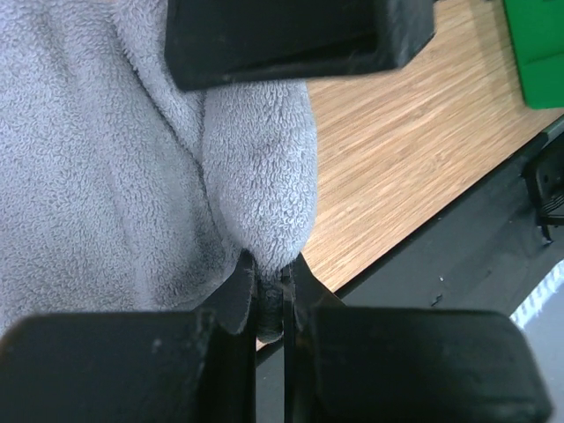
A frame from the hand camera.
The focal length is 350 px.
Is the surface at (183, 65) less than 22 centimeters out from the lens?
yes
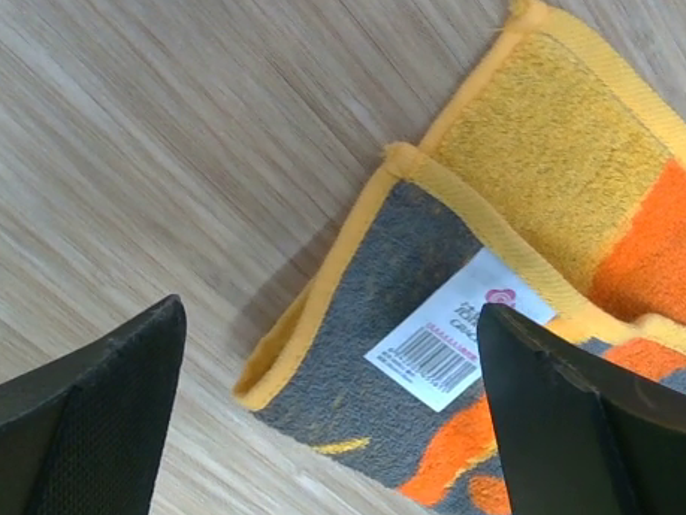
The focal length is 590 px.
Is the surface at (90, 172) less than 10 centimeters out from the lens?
no
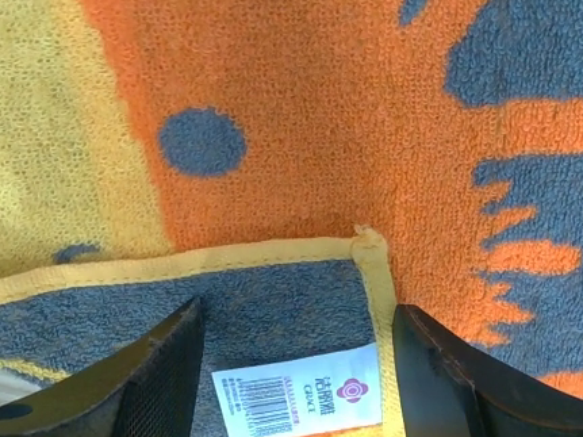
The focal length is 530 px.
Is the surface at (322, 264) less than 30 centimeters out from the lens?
yes
